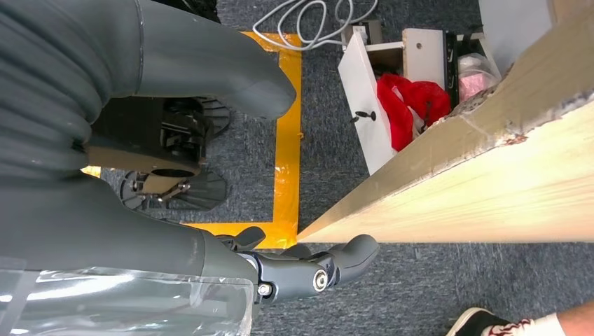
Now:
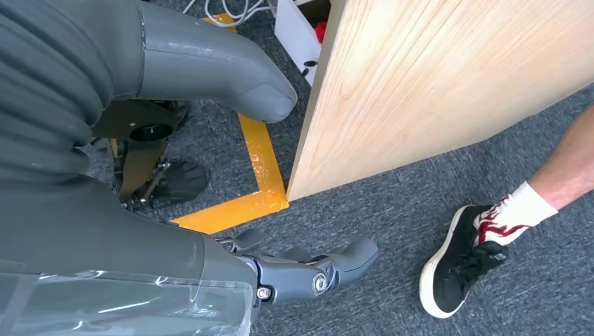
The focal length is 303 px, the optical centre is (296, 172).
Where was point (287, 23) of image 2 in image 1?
[352, 64]
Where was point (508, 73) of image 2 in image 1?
[565, 230]
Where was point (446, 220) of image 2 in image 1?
[452, 315]
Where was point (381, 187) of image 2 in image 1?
[395, 258]
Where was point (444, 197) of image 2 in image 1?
[458, 290]
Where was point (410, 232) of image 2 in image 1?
[410, 314]
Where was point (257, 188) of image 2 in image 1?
[271, 219]
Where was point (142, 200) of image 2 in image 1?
[159, 200]
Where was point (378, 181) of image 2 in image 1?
[394, 251]
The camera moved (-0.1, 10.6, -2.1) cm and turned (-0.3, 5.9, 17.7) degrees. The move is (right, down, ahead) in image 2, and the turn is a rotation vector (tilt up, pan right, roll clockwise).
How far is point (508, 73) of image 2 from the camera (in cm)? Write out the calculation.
Same point in image 1: (565, 230)
Lens distortion: small
Corrected for the turn = (565, 230) rotated by (0.3, -5.9, -17.7) degrees = (518, 151)
Disparity in y = 151 − 73 = 78 px
Pixels from centre = 151 − 172 = -21 px
Depth = (focal length × move down − pixels from centre × move ahead) / disparity = (303 × 10.6 − (-21) × (-2.1)) / 78 = (3211.8 − 44.1) / 78 = 3167.7 / 78 = 40.6 cm
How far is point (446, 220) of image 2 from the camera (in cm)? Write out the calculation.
Same point in image 1: (452, 315)
Lens distortion: small
Corrected for the turn = (452, 315) rotated by (0.3, -5.9, -17.7) degrees = (448, 259)
Disparity in y = 259 − 220 = 39 px
Pixels from centre = 259 − 172 = 87 px
Depth = (focal length × move down − pixels from centre × move ahead) / disparity = (303 × 10.6 − 87 × (-2.1)) / 39 = (3211.8 − (-182.7)) / 39 = 3394.5 / 39 = 87.0 cm
